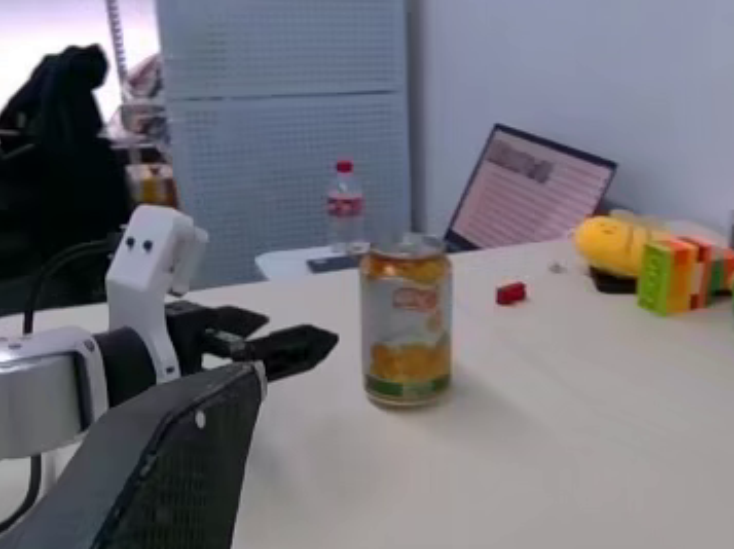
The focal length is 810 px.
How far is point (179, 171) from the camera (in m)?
1.430
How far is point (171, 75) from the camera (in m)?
1.369
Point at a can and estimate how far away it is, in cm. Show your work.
Position in the image: (408, 272)
Endpoints: (406, 235), (406, 406)
Size in the image = 406 - 235 = 171 px
Real size ≈ 11.8 cm
Depth = focal length × real size / size in the image = 810 × 11.8 / 171 = 55.9 cm
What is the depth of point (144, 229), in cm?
45.5
